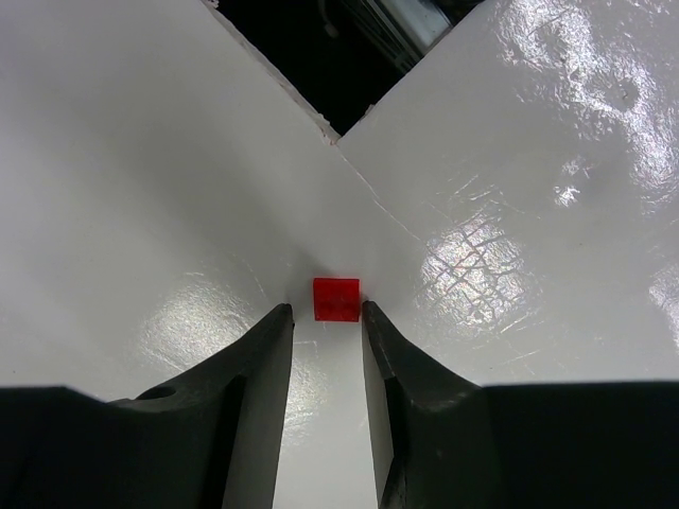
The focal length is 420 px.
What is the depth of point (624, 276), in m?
0.14
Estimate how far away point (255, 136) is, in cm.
12.8
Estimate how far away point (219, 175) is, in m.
0.13
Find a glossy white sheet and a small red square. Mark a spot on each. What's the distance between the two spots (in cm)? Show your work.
Glossy white sheet: at (499, 204), depth ≈ 13.3 cm
Small red square: at (335, 296), depth ≈ 15.0 cm
Gap in the image plane ≈ 6.0 cm
Depth gap = 15.0 − 13.3 = 1.7 cm
Straight-line distance = √(gap in the image plane² + depth gap²) = √(6.0² + 1.7²) = 6.2 cm
